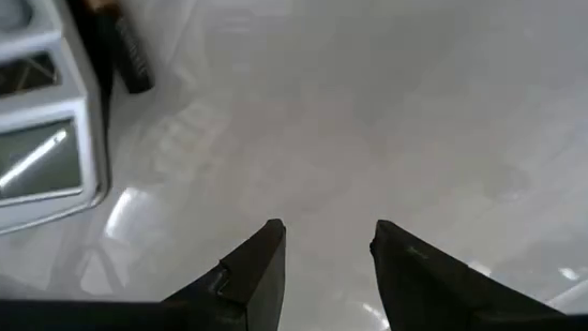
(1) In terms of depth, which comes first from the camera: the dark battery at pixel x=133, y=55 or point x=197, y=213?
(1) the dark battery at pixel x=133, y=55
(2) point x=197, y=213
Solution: 1
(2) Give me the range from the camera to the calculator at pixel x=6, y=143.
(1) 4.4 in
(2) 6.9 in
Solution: 1
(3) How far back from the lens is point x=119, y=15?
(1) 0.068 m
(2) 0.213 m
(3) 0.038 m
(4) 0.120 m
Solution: 4
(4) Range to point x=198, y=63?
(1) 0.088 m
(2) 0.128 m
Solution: 2
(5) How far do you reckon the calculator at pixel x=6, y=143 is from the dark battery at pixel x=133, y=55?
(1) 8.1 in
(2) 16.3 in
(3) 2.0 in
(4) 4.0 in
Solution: 3
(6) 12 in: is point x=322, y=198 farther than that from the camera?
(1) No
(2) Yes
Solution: 1
